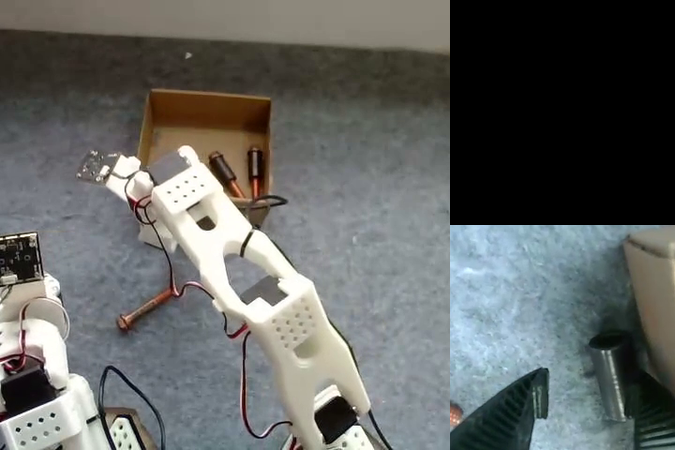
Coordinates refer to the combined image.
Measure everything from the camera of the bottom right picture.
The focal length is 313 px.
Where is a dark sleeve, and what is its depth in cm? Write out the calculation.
Position in the image: (613, 373)
Opposite edges: (598, 380), (639, 369)
Size in the image = sqrt((639 - 598)^2 + (380 - 369)^2) = 42 px
Actual size: about 1.6 cm
Distance = focal length * actual size / size in the image = 313 * 1.6 / 42 = 11.9 cm
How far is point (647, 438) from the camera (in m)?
0.087
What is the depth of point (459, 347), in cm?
11.9
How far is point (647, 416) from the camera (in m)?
0.094
